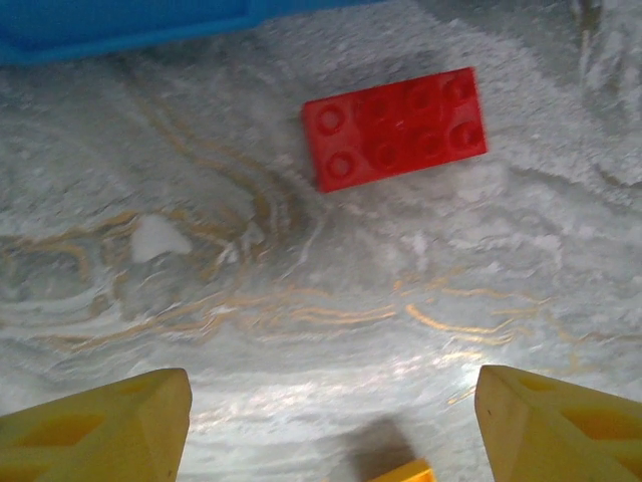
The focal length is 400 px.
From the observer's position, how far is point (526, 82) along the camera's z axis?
163 mm

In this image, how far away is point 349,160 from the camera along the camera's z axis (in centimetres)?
13.9

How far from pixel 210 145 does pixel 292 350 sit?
0.088m

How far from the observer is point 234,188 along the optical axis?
0.152m

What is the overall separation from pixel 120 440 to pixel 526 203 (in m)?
0.168

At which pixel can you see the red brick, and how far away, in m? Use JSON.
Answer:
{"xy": [395, 128], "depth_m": 0.139}

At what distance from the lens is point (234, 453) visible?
16.6cm

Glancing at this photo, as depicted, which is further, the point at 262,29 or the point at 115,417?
the point at 262,29

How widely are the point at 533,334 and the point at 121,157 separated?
0.620 ft

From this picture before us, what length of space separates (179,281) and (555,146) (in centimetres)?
16.7

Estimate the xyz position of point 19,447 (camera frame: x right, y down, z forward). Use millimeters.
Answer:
(-47, 31, 60)

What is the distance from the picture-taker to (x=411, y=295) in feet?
0.551

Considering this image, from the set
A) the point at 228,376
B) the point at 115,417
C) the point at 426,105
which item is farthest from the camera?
the point at 228,376

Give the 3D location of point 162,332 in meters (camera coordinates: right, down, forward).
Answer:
(-0.065, 0.036, 0.155)

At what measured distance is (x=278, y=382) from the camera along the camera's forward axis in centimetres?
16.4

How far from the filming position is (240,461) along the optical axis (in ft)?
0.546

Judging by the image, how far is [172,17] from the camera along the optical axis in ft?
0.368

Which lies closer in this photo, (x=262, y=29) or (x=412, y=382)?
(x=262, y=29)
